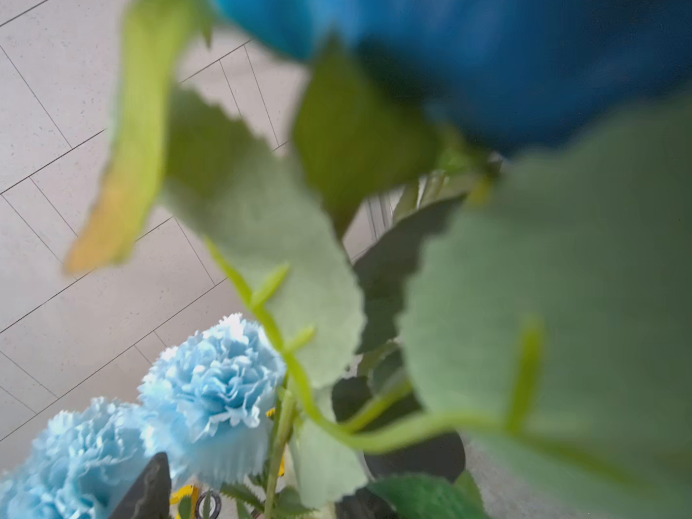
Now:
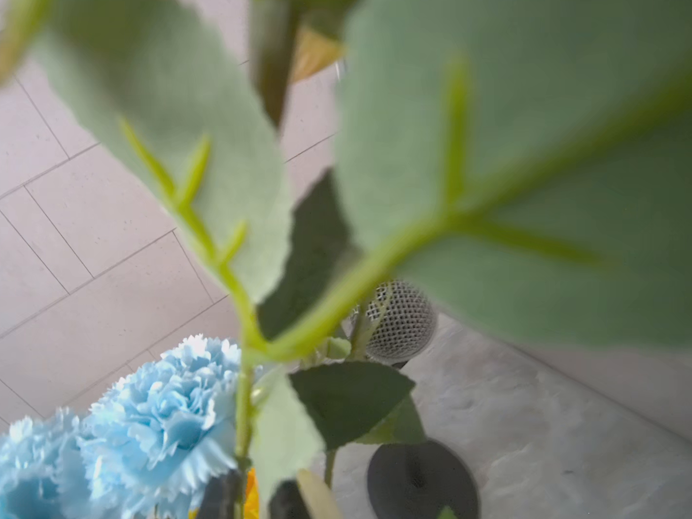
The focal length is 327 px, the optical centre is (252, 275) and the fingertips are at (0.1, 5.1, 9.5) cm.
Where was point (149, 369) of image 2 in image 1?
[192, 348]
